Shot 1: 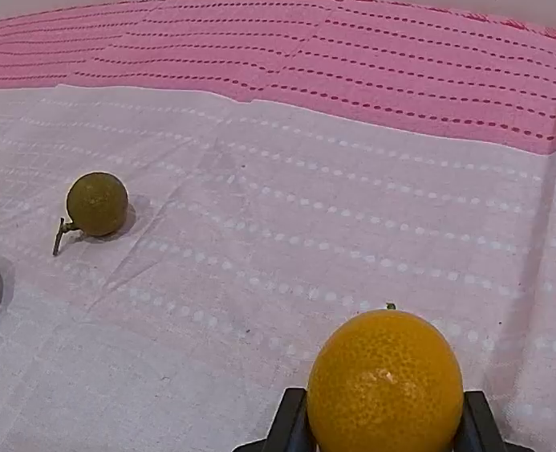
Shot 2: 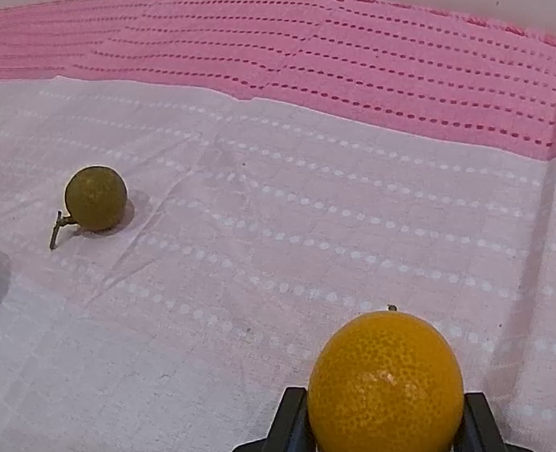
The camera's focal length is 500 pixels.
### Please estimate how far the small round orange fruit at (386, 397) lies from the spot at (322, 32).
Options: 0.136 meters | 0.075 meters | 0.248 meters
0.248 meters

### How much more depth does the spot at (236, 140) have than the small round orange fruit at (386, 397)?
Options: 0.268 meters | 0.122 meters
0.122 meters

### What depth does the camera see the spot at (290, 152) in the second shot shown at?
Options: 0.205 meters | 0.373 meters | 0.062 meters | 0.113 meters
0.205 meters

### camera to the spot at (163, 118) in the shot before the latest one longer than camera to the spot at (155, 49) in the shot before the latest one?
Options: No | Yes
No

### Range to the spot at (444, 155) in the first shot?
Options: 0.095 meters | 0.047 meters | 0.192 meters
0.192 meters

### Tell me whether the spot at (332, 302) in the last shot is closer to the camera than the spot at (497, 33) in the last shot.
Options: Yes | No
Yes

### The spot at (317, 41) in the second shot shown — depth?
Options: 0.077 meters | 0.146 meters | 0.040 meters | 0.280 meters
0.280 meters

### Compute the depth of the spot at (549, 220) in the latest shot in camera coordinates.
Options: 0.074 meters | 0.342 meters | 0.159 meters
0.159 meters

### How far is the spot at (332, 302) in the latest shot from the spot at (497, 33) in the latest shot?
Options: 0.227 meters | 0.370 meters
0.227 meters

